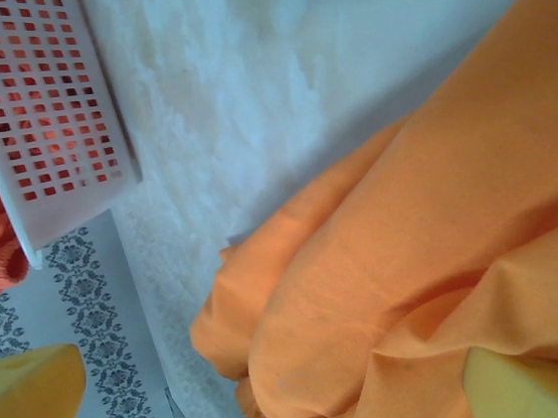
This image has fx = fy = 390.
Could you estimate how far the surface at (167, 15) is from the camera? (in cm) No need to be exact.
I'd estimate 21cm.
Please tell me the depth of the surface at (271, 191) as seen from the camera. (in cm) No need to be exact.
I'd estimate 17cm.
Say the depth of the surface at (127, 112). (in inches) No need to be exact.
That's 13in.
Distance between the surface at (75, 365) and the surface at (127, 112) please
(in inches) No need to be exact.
11in
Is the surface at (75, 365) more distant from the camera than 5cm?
yep
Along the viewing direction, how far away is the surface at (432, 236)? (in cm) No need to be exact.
About 9cm from the camera.
